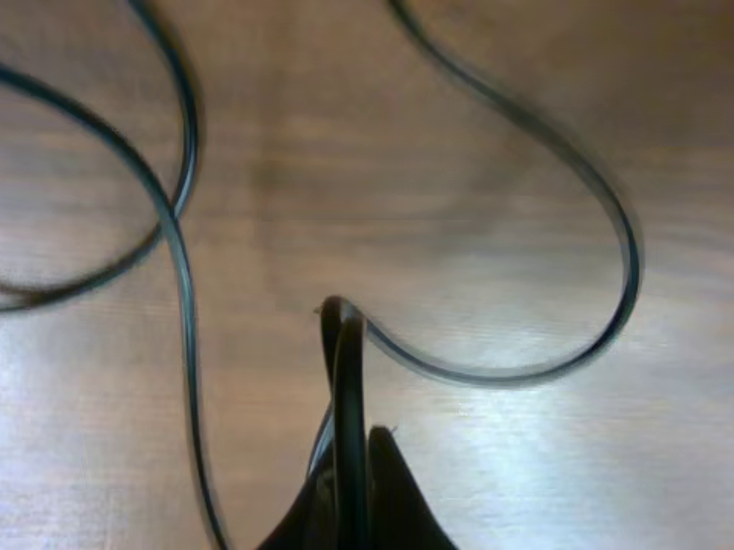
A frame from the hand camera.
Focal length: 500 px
* **more distant of the spot at (214, 472) / the spot at (314, 86):** the spot at (214, 472)
* **the spot at (253, 330) distance from viewpoint:** 16.4 centimeters
* **foreground pick, the spot at (26, 38) vs the spot at (129, 489):** the spot at (26, 38)
* **closest to lens, the spot at (256, 161) or the spot at (467, 278):** the spot at (256, 161)
